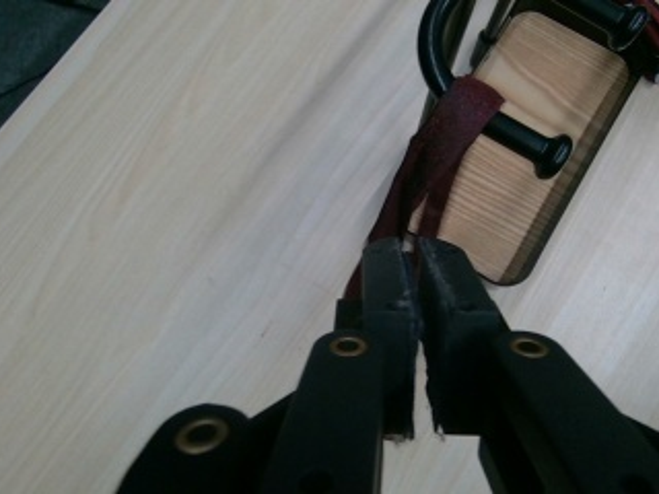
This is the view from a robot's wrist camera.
The estimated depth of the spot at pixel x=342, y=227 from the camera is 31.3 centimetres.
The estimated depth of the spot at pixel x=143, y=241 from the camera is 32.8 centimetres.
The estimated depth of the spot at pixel x=651, y=130 from the camera is 30.1 centimetres.
